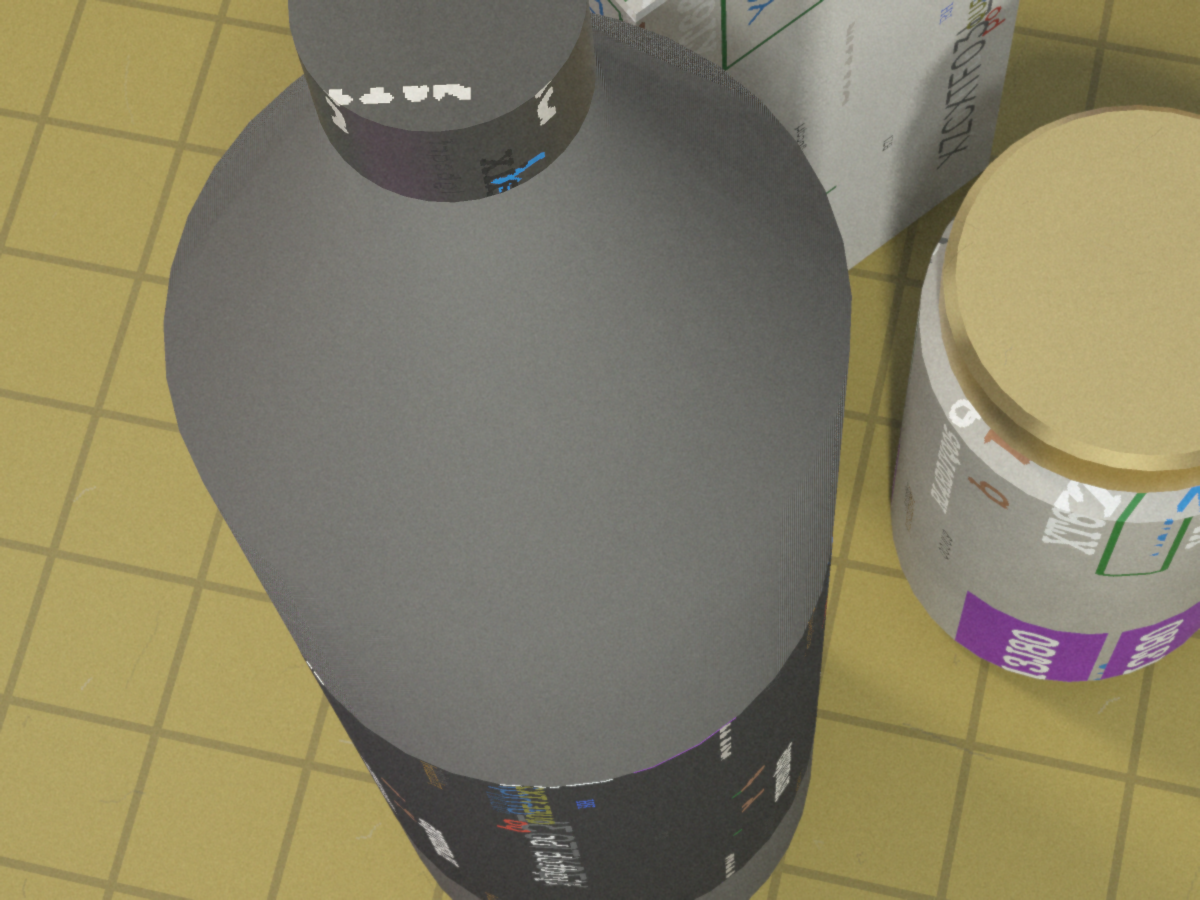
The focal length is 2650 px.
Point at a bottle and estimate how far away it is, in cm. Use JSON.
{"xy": [531, 433], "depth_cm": 30.0}
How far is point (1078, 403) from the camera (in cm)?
43.9
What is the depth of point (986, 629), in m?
0.533
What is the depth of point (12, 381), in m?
0.591
